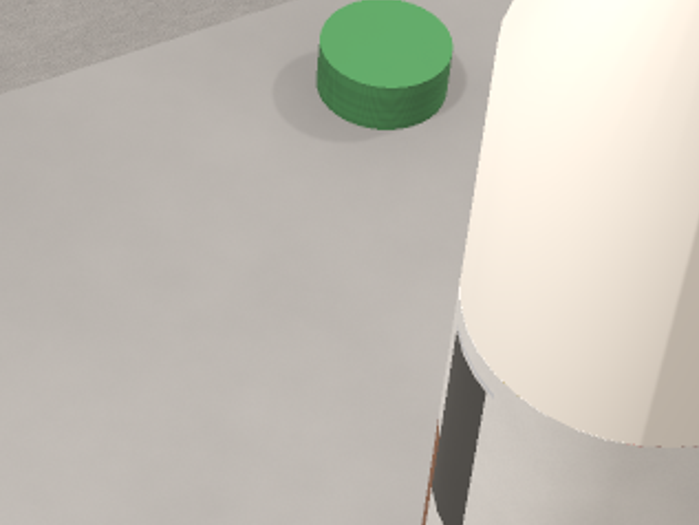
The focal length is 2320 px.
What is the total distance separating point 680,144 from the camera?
0.47m

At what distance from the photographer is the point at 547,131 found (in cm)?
48.7

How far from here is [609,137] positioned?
0.48m

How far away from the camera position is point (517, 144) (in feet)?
1.63

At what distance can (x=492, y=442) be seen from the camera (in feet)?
1.84

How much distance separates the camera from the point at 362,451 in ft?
2.38

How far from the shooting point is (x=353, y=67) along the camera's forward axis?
814mm
